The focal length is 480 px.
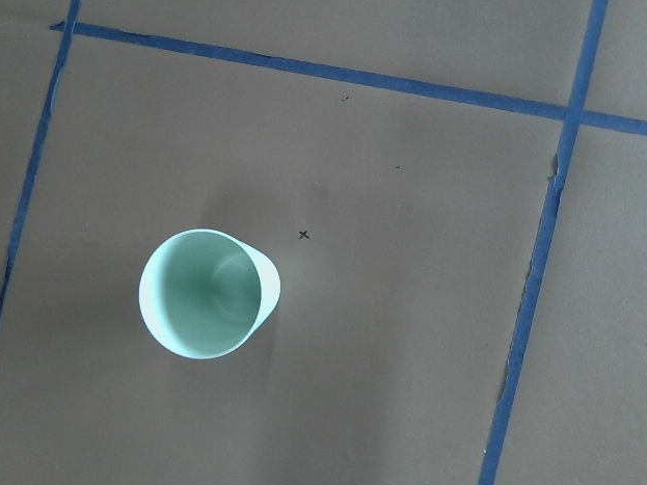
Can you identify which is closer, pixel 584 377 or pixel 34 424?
pixel 584 377

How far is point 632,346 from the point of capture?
1.053 feet

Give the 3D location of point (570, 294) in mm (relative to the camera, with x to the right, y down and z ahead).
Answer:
(169, 35, 328)

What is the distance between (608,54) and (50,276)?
0.451 m

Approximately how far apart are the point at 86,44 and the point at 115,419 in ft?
0.995

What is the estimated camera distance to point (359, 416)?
0.347 metres

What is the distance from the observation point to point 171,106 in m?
0.379

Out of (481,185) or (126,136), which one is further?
(126,136)

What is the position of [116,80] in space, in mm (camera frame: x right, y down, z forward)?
(-167, -131, 387)

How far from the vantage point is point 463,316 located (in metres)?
0.339

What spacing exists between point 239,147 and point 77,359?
212mm

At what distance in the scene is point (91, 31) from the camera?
15.44 inches

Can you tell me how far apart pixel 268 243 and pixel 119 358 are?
5.87 inches

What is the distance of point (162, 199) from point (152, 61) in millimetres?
112

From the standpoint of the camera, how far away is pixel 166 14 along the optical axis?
0.382m

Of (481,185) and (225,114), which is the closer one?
(481,185)

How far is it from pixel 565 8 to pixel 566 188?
127 millimetres

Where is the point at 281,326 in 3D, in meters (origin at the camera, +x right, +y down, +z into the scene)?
(-0.031, 0.063, 0.358)

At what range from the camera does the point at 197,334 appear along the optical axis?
1.027ft

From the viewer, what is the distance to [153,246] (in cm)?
37.7

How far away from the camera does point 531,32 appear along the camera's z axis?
33.8 centimetres
